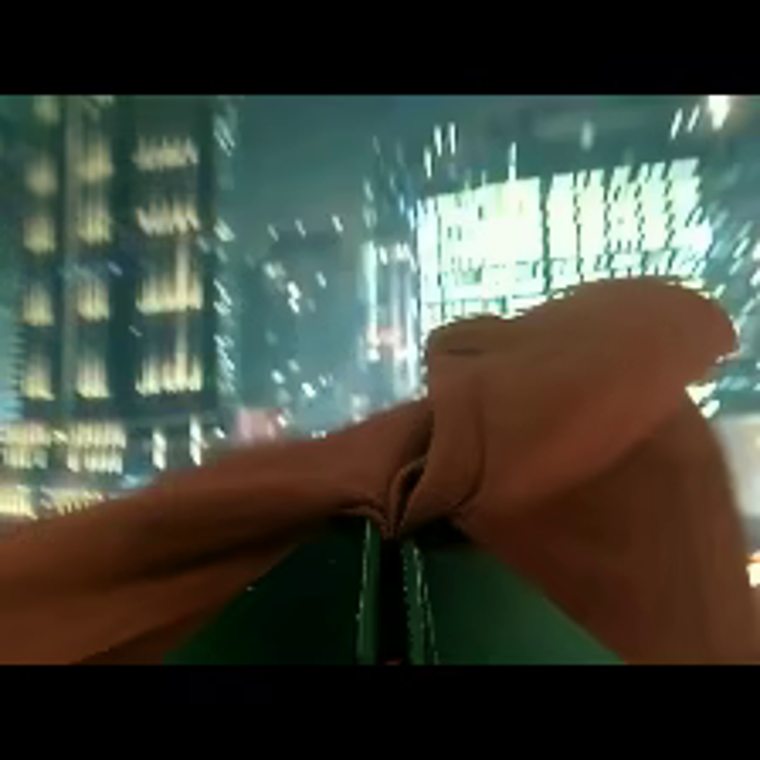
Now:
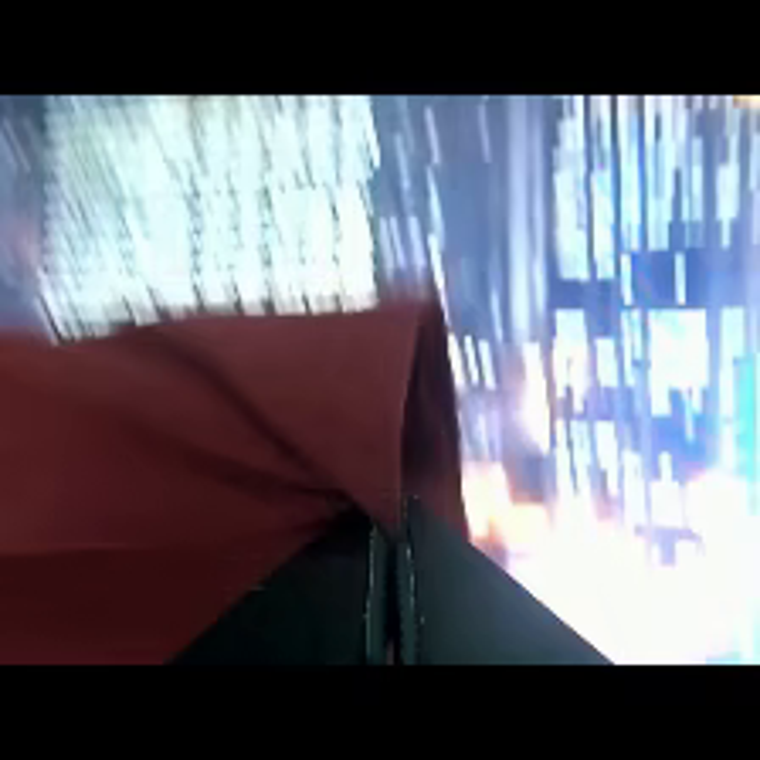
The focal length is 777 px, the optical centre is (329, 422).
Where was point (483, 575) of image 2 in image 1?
on the gripper
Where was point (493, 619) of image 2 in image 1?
on the gripper
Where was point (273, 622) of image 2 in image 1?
on the gripper
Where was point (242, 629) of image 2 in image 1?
on the gripper
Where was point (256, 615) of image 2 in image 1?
on the gripper
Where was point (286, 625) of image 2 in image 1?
on the gripper
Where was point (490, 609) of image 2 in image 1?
on the gripper
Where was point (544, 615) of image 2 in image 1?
on the gripper
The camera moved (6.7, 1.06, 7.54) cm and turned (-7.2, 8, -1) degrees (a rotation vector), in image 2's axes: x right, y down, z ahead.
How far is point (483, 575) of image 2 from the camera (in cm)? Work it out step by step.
Same point in image 1: it moves with the camera, so can't triangulate
Estimated depth ≈ 13.1 cm
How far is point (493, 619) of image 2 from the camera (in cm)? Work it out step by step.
Same point in image 1: it moves with the camera, so can't triangulate
Estimated depth ≈ 11.4 cm
